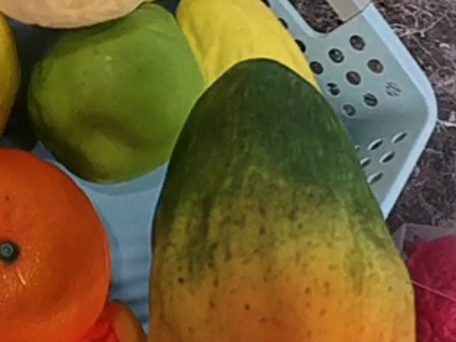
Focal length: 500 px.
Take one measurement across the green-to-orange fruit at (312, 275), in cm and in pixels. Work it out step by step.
Physical size ≈ 4.4 cm
Edges: (151, 275), (406, 275)
Apparent size = 406 − 151 = 255 px
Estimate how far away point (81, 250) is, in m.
0.150
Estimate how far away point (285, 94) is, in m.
0.110
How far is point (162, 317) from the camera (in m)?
0.076
